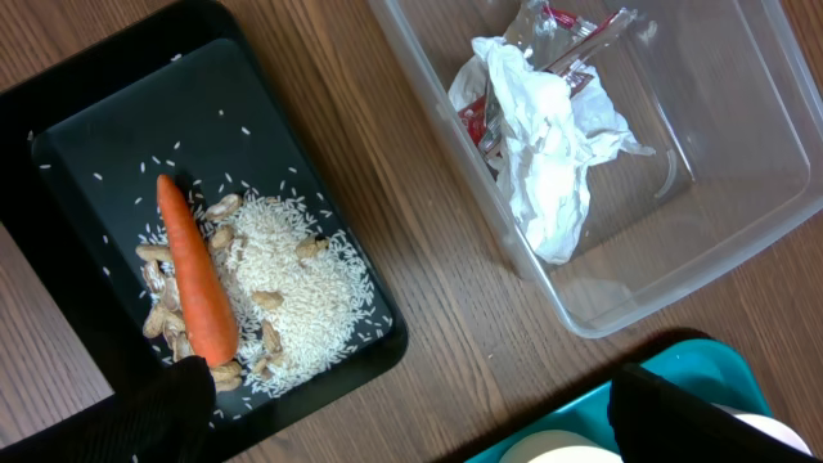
To protect a centred gripper from the carrot, on which side should a bumper pad go, right or left?
Left

Would a small move of the gripper to the camera's left take it farther from the carrot?
No

